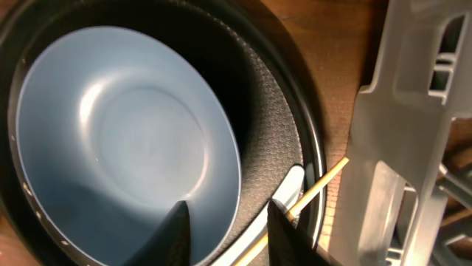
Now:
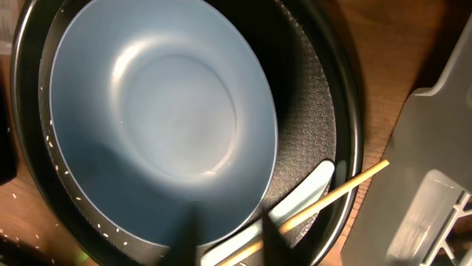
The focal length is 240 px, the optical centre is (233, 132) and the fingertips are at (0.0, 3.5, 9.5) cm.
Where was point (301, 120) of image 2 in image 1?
[265, 131]
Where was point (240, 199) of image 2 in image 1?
[219, 214]
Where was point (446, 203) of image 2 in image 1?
[396, 190]
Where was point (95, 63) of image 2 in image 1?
[61, 106]
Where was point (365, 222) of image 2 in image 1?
[341, 219]
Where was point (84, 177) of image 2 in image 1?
[64, 220]
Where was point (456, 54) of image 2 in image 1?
[381, 54]
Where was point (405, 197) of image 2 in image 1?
[365, 189]
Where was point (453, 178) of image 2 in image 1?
[392, 168]
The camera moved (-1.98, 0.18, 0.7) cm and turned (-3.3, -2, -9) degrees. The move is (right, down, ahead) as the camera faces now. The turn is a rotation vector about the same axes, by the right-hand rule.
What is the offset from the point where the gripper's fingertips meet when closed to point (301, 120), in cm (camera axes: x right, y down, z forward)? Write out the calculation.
Match in image 1: (265, 131)
Lens distortion: small
With the camera's turn undone = (265, 131) rotated by (3.3, 2, 9) degrees = (274, 123)
Disparity in x = 274 − 301 = -27 px
Pixels from centre = 274 − 233 = 41 px
Depth = (focal length × move right − pixels from centre × move ahead) ÷ disparity = (240 × (-1.98) − 41 × 0.7) ÷ (-27) = (-475.2 − 28.7) ÷ (-27) = -503.9 ÷ (-27) = 18.7 cm
Right of the camera = (x − centre x) × depth ÷ focal length = (301 − 233) × 18.7 ÷ 240 = 5.3 cm
Down from the camera = (y − centre y) × depth ÷ focal length = (120 − 132) × 18.7 ÷ 240 = -0.9 cm
From the fingertips = (right, down, depth) − fingertips = (5.3, -0.9, 18.7) − (0.0, 3.5, 9.5) = (5.3, -4.4, 9.2) cm
Would the fingertips close on that exact spot? no
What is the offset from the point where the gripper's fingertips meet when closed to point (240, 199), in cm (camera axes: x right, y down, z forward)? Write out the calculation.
Match in image 1: (219, 214)
Lens distortion: small
With the camera's turn undone = (219, 214) rotated by (3.3, 2, 9) degrees = (216, 196)
Disparity in x = 216 − 240 = -24 px
Pixels from centre = 216 − 233 = -17 px
Depth = (focal length × move right − pixels from centre × move ahead) ÷ disparity = (240 × (-1.98) − (-17) × 0.7) ÷ (-24) = (-475.2 − (-11.9)) ÷ (-24) = -463.3 ÷ (-24) = 19.3 cm
Right of the camera = (x − centre x) × depth ÷ focal length = (240 − 233) × 19.3 ÷ 240 = 0.6 cm
Down from the camera = (y − centre y) × depth ÷ focal length = (199 − 132) × 19.3 ÷ 240 = 5.4 cm
From the fingertips = (right, down, depth) − fingertips = (0.6, 5.4, 19.3) − (0.0, 3.5, 9.5) = (0.6, 1.9, 9.8) cm
Would the fingertips close on that exact spot? no
